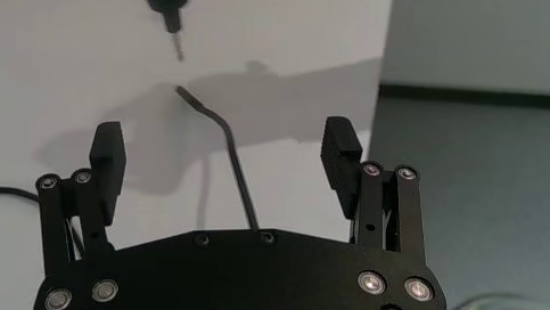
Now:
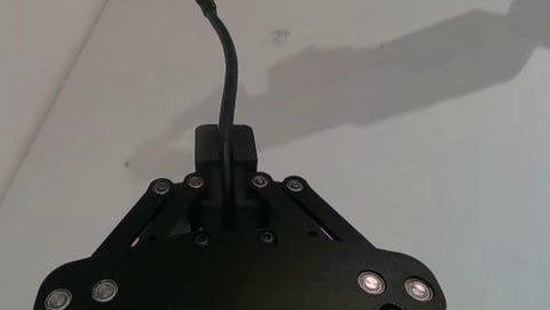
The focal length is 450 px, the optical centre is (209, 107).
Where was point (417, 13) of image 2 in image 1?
[305, 34]
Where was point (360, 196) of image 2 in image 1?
[225, 166]
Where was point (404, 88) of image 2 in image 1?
[282, 89]
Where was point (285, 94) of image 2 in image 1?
[181, 72]
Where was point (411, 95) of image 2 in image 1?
[286, 95]
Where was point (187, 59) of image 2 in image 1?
[98, 25]
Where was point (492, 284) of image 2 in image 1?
hidden
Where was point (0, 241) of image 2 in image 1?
out of view
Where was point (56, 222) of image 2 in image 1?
out of view
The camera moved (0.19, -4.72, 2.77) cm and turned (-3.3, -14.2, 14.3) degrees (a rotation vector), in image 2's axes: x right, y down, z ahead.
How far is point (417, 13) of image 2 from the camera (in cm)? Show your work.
Same point in image 1: (305, 34)
Lens distortion: small
With the camera's turn undone = (305, 34) rotated by (3.3, 14.2, -14.3) degrees = (404, -39)
Shift in y = -39 - 13 = -52 px
Pixels from centre = -39 - 107 = -146 px
Depth = (focal length * move down - pixels from centre * move ahead) / shift = (450 * (-4.72) - (-146) * 2.77) / (-52) = (-2124 - (-404.42)) / (-52) = -1719.58 / (-52) = 33.1 cm
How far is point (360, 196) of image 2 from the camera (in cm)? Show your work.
Same point in image 1: (225, 166)
Lens distortion: small
With the camera's turn undone = (225, 166) rotated by (3.3, 14.2, -14.3) degrees = (350, 122)
Shift in y = 122 - 196 = -74 px
Pixels from centre = 122 - 107 = 15 px
Depth = (focal length * move down - pixels from centre * move ahead) / shift = (450 * (-4.72) - 15 * 2.77) / (-74) = (-2124 - 41.55) / (-74) = -2165.55 / (-74) = 29.3 cm
